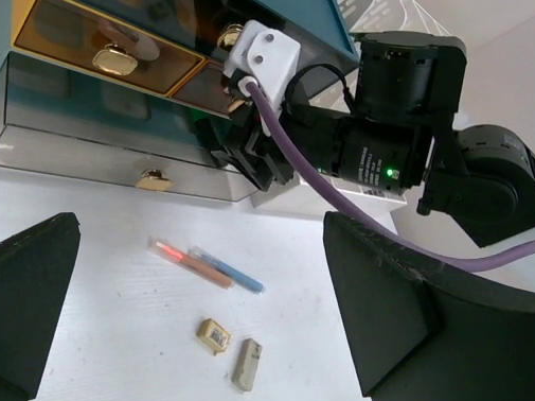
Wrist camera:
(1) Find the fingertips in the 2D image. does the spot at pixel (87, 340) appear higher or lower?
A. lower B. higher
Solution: A.
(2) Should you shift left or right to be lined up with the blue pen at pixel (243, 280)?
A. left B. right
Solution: B.
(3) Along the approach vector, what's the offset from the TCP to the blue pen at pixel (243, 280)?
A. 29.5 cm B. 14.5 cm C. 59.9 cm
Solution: B.
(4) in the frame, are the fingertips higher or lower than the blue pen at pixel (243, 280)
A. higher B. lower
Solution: A.
